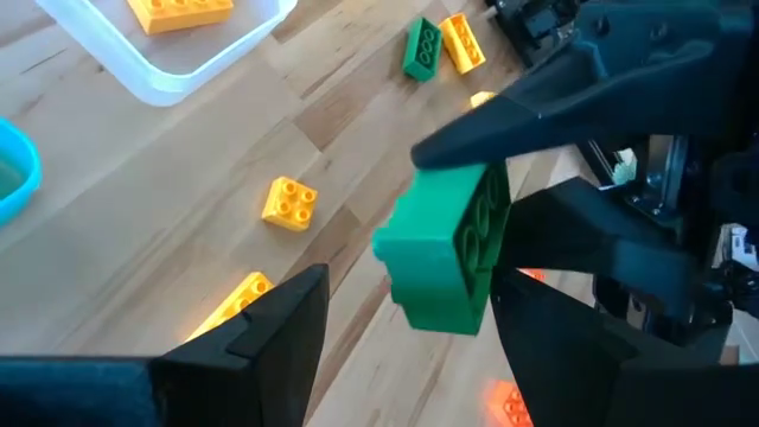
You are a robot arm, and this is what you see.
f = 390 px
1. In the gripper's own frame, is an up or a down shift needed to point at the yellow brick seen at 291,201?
down
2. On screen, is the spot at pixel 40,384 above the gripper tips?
no
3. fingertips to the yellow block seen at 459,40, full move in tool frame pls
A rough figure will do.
right 82 mm, up 97 mm, forward 411 mm
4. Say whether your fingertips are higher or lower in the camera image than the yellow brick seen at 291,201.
lower
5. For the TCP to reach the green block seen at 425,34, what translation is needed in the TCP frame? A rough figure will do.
right 36 mm, up 100 mm, forward 371 mm
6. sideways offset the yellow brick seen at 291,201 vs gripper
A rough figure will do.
left 82 mm
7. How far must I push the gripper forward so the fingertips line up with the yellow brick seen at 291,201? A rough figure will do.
190 mm
